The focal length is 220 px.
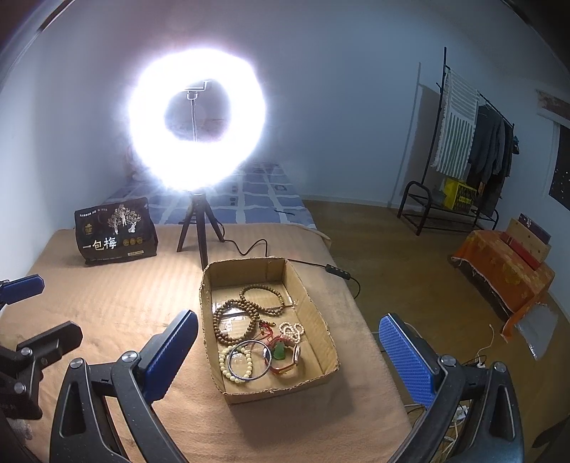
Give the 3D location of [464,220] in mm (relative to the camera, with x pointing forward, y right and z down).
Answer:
(2104, 2249, -337)

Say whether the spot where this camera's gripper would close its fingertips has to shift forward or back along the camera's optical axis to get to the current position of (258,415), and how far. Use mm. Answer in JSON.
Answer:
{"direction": "forward", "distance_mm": 110}

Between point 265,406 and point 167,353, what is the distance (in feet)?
0.847

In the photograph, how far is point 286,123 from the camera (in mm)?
1520

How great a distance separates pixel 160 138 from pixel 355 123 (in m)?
1.673

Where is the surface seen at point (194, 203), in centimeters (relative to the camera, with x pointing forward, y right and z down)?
(46.1, -21.1, -10.0)

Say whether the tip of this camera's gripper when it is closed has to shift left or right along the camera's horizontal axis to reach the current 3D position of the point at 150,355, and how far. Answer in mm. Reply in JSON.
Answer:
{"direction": "left", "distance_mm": 55}

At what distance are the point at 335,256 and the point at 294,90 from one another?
1286 millimetres

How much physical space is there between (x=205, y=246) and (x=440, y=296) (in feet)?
3.838

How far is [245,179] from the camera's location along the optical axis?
1157mm

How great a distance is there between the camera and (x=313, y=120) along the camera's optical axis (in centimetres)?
153.1

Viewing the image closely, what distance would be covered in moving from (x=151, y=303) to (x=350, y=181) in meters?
1.863

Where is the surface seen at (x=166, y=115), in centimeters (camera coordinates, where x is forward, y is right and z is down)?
(34.6, -25.1, -27.5)

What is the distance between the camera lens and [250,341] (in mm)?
325

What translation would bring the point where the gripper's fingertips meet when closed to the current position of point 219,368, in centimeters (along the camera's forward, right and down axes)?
(15.1, -10.2, 14.5)

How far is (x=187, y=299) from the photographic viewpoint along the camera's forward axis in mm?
405

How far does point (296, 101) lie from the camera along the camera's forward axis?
1.427 meters

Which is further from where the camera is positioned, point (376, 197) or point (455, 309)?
point (376, 197)

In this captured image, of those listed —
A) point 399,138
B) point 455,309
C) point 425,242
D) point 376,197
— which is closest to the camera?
point 455,309

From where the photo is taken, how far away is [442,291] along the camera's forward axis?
100.4 centimetres

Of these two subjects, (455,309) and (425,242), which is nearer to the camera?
(455,309)

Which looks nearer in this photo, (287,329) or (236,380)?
(236,380)

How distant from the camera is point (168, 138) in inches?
14.66

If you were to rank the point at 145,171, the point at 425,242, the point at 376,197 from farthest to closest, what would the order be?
the point at 376,197 → the point at 425,242 → the point at 145,171

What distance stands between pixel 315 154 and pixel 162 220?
1389mm

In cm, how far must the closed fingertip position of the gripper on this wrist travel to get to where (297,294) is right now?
28.6

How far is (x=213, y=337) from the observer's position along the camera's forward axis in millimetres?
322
